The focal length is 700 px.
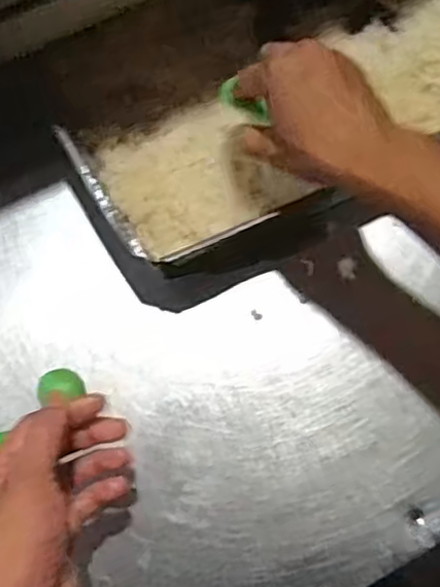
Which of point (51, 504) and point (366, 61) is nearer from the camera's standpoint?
point (51, 504)

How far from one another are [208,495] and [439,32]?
427mm

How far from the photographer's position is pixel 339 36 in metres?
0.585

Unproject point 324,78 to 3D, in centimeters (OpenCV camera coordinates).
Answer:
(6.5, -13.4, 42.5)

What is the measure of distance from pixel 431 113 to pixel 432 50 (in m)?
0.064

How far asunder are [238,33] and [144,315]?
10.06 inches

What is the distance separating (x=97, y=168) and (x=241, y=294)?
15.6 cm

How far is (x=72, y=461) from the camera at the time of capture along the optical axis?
0.480m

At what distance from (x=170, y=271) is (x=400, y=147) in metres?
0.224

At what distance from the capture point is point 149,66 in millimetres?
577

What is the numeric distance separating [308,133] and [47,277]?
0.256 metres

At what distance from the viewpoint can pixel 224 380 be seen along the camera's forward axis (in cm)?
55.7

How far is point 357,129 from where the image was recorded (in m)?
0.417

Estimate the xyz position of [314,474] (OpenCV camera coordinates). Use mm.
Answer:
(71, 134, 549)

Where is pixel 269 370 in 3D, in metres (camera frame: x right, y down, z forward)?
(0.039, 0.059, 0.560)

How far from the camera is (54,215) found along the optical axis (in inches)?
22.93

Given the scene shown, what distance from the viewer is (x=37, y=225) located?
583 mm

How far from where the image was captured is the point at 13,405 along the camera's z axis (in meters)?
0.556

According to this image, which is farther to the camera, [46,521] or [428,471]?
[428,471]

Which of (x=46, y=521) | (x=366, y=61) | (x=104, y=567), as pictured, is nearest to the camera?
(x=46, y=521)

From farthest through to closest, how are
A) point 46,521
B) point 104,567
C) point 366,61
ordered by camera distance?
1. point 366,61
2. point 104,567
3. point 46,521

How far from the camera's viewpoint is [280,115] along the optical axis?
0.435 meters

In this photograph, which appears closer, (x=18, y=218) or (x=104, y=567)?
(x=104, y=567)
